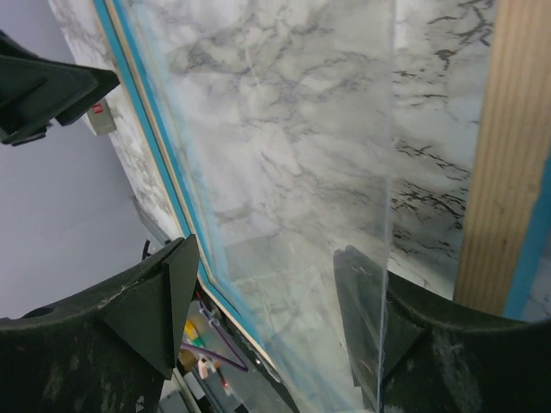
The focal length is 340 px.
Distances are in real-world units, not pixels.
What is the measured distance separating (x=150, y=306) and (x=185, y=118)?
0.204 metres

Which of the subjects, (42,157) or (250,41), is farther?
(42,157)

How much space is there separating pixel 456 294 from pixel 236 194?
18.5cm

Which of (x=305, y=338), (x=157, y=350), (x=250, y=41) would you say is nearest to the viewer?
(x=157, y=350)

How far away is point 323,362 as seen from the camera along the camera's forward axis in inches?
10.82

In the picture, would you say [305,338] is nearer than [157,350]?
No

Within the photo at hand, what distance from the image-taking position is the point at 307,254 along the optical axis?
21.4 cm

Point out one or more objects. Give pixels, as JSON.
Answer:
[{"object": "clear pane", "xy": [293, 172]}]

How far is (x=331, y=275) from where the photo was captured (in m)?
0.202

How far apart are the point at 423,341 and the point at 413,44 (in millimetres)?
85

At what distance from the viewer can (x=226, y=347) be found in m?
0.602

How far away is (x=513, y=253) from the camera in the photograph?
0.285 ft

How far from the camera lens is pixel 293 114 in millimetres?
163

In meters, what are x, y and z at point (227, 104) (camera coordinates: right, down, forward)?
(-0.031, -0.065, 0.209)

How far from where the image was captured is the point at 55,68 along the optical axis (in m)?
0.260

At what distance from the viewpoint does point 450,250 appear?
0.125 m

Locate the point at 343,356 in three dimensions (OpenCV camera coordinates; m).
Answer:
(0.047, 0.106, 0.241)

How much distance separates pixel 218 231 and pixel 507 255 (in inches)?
11.20
